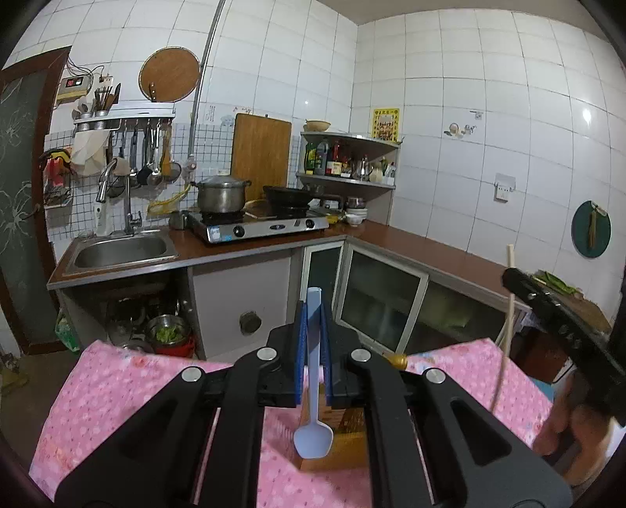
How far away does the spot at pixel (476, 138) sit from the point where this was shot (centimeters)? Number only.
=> 120.0
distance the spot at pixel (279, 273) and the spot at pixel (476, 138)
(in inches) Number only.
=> 59.7
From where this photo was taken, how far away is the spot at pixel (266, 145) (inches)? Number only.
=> 58.7
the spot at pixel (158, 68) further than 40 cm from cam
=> Yes.
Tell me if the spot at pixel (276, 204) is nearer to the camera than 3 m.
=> Yes.
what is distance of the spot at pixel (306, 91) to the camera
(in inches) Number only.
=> 61.3
